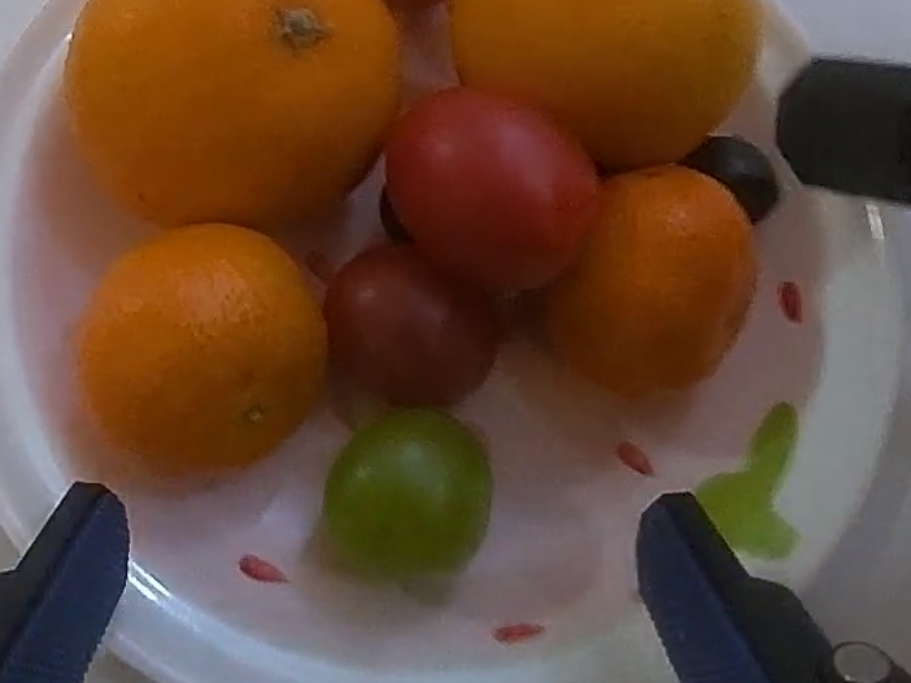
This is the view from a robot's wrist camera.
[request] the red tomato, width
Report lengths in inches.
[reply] 1.5 inches
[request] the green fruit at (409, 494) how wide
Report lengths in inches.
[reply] 1.1 inches
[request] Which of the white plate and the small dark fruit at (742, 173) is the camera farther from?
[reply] the small dark fruit
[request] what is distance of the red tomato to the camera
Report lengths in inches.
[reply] 5.0 inches
